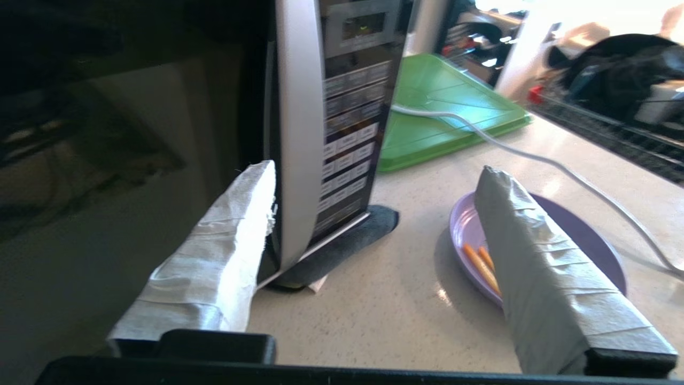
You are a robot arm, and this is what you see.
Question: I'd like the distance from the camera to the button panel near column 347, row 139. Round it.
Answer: Maybe 28 centimetres.

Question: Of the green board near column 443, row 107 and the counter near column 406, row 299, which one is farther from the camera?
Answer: My answer is the green board.

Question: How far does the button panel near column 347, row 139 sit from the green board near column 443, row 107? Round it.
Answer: Just about 42 centimetres.

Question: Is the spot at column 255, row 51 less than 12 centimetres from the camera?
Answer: nope

